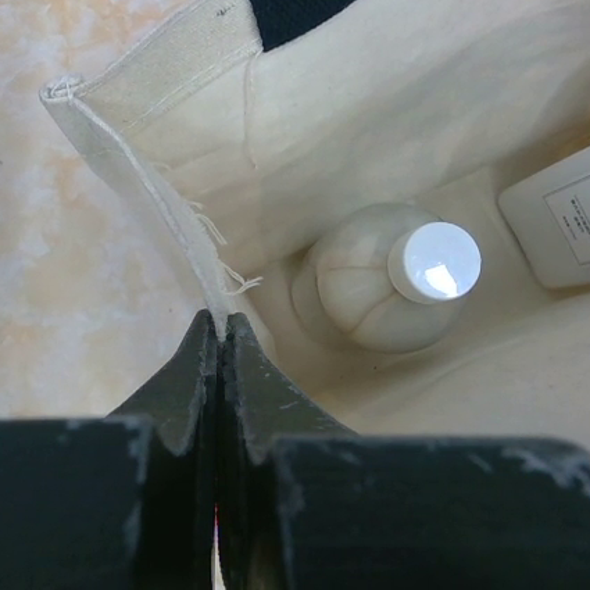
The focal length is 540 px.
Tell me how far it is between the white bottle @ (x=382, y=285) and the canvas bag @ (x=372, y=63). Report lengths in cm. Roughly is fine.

9 cm

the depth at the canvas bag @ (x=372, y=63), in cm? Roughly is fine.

21 cm

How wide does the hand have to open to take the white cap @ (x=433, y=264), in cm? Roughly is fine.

3 cm

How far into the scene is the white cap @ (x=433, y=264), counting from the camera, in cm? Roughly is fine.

21 cm

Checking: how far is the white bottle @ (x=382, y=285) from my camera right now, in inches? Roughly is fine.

9 in

